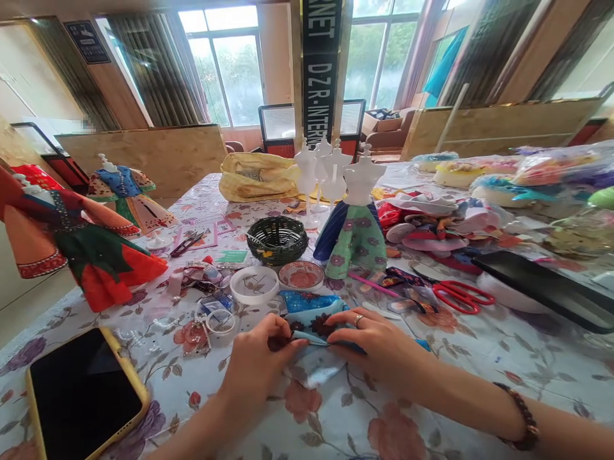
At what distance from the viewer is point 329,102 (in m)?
1.979

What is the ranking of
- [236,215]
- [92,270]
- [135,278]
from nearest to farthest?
[92,270], [135,278], [236,215]

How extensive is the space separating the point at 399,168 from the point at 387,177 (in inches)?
7.58

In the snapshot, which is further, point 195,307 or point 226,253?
point 226,253

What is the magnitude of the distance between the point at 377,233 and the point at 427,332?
0.610 feet

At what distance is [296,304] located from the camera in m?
0.309

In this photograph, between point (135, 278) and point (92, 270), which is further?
point (135, 278)

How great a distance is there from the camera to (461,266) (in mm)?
411

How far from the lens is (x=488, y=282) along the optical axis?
346 millimetres

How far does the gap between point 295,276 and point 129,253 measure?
0.291 meters

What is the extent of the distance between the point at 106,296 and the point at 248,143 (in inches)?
166.66

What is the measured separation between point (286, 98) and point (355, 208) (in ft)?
13.484

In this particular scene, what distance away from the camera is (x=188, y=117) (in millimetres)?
2060

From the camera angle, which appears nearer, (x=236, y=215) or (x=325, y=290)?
(x=325, y=290)

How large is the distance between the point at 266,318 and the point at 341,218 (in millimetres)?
226

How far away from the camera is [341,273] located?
1.160 ft

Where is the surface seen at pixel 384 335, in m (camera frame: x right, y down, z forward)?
(0.075, 0.138, 0.207)

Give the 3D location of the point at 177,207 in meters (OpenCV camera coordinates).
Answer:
(-0.458, -0.105, 0.677)

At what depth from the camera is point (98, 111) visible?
1832 mm

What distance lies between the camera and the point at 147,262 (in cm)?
34.0

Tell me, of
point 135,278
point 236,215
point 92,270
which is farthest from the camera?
point 236,215

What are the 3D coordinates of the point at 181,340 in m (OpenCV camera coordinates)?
(-0.175, 0.206, 0.262)

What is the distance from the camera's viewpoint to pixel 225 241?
1.604 feet
